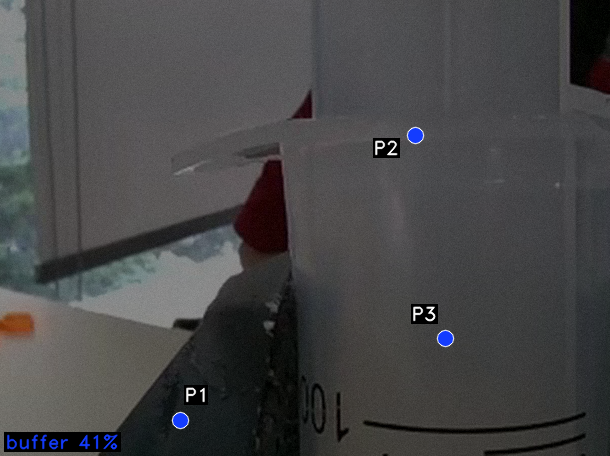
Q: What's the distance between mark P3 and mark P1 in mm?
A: 25mm.
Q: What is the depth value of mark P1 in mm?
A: 69mm.
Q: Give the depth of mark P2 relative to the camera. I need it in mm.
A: 75mm.
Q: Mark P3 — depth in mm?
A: 75mm.
